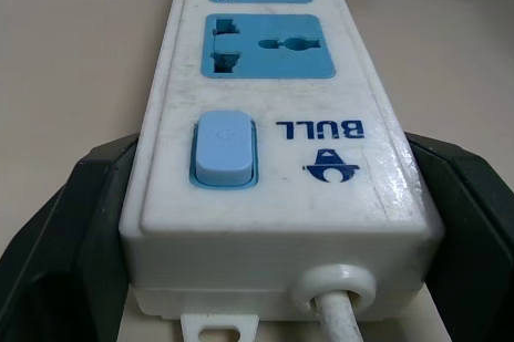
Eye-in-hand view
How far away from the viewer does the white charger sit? The white charger sits about 3.0 inches away.
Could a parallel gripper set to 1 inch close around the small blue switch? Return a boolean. True
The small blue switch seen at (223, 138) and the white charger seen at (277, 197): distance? Approximately 0.6 inches.
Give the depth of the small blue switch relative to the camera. Approximately 3.2 inches.
